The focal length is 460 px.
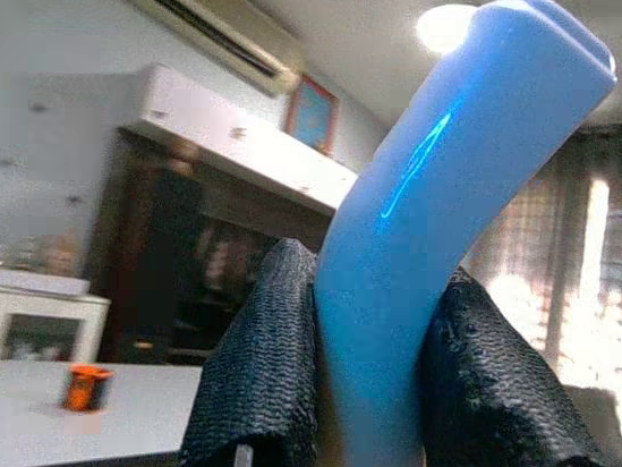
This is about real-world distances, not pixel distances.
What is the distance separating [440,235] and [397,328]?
0.02 meters

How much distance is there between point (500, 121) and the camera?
71 mm

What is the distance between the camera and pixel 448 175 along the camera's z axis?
0.07 meters

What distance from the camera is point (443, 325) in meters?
0.07

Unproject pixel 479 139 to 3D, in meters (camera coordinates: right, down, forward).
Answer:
(0.026, -0.015, 0.071)

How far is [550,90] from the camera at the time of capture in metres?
0.07

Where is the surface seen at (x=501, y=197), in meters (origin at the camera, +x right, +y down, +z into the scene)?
(0.031, -0.006, 0.075)

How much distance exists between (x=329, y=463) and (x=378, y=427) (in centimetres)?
1.1

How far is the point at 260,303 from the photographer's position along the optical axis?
72 millimetres

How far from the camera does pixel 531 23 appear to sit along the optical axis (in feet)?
0.22

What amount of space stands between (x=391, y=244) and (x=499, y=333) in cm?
2.0

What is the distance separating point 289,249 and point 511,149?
4.4 centimetres

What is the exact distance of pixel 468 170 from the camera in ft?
0.23

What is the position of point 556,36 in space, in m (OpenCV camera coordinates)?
(0.037, -0.030, 0.069)

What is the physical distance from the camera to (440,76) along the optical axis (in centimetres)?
7.6

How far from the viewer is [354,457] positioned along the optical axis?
0.07 m

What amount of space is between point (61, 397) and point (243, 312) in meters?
1.06

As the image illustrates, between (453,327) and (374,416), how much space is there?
1.9 centimetres
